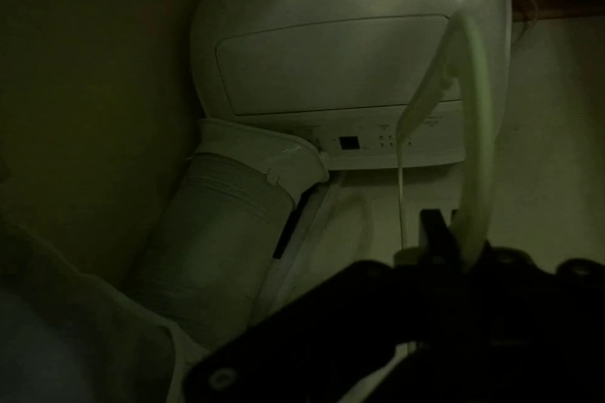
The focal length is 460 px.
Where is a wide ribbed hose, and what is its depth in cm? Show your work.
Location: (215, 223)
Edge pixels: (160, 221), (265, 276)
Size in pixels = √((265 − 160)² + (276 − 221)²) = 119 px
Physical size ≈ 14.9 cm
Distance from the camera = focal length × physical size / size in pixels = 460 × 14.9 / 119 = 57.6 cm
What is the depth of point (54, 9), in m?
0.431
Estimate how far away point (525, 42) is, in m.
0.990
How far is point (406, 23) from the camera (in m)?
0.512
